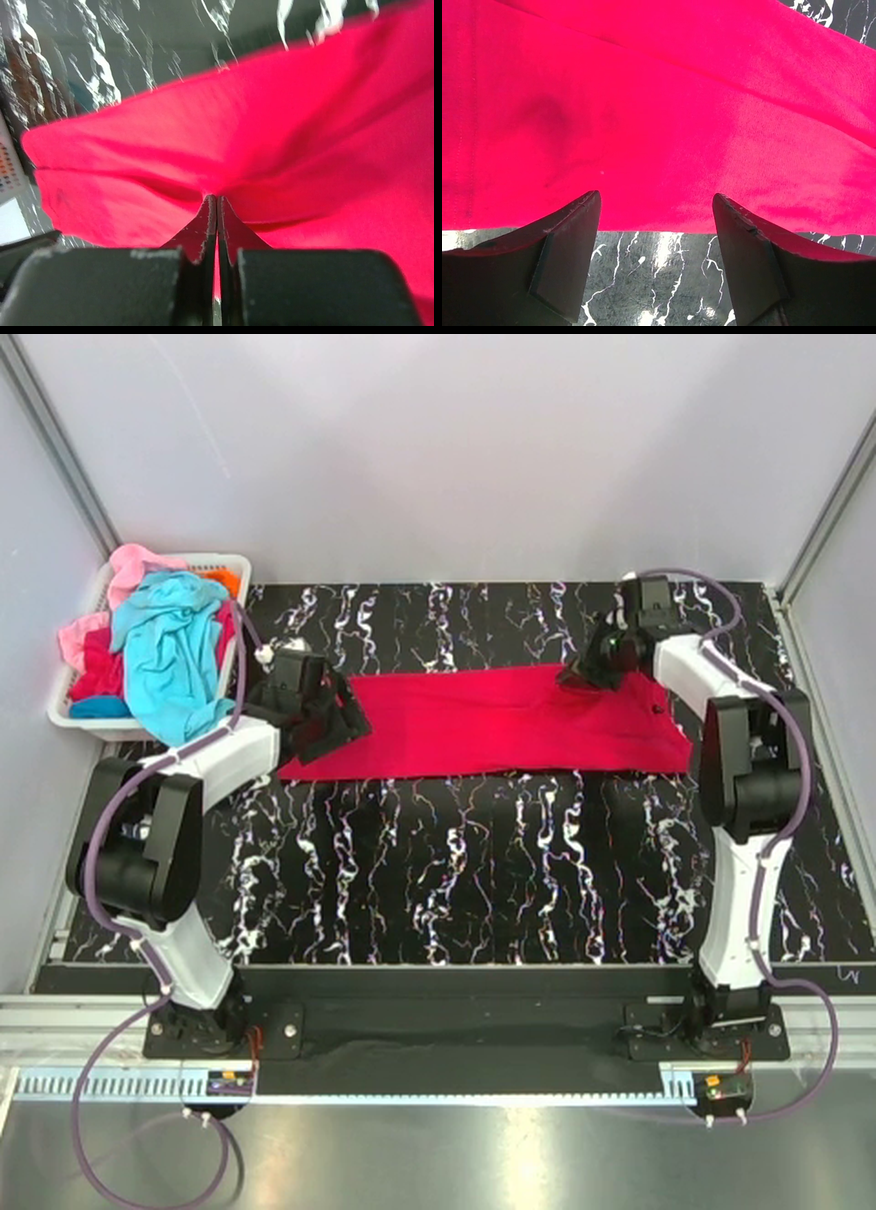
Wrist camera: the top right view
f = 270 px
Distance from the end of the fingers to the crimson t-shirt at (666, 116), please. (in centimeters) About 6.8 centimeters.
